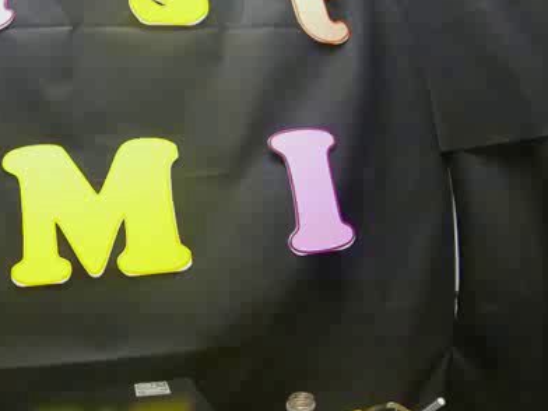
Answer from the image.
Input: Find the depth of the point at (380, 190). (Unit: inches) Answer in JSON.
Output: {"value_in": 39.0}
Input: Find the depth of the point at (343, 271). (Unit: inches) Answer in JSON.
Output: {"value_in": 36.5}
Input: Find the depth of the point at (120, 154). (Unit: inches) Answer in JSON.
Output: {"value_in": 30.2}
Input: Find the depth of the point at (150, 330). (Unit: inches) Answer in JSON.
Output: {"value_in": 28.7}
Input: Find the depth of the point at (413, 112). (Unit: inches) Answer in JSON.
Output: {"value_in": 41.0}
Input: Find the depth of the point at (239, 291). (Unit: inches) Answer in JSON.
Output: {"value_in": 32.2}
